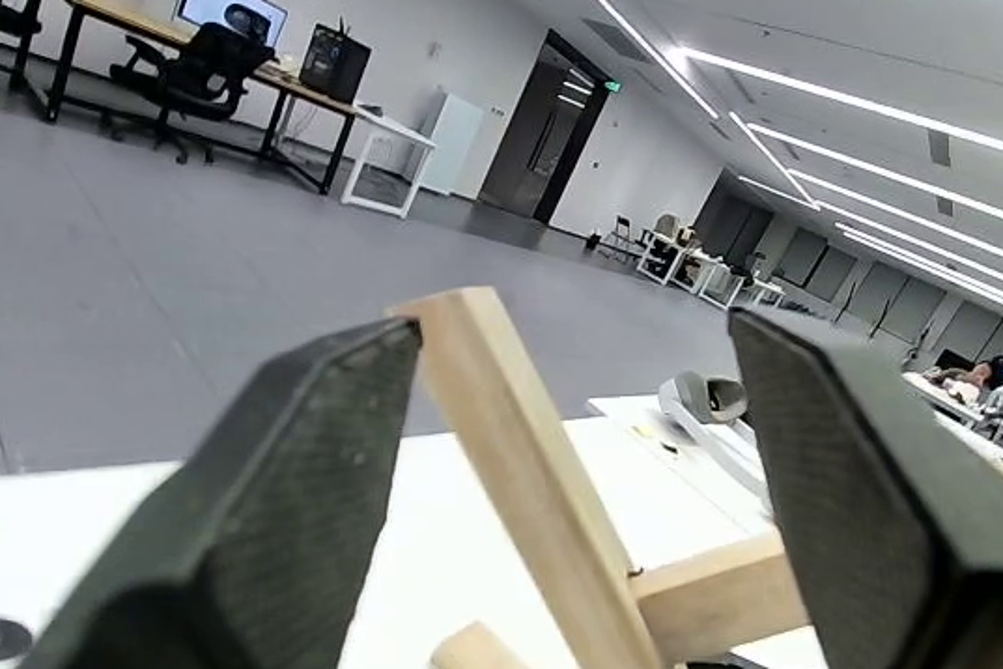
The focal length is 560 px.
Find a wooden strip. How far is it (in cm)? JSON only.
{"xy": [501, 412], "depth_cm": 15.0}
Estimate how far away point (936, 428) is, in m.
0.06
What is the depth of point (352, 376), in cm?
7.7
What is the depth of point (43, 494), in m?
0.38
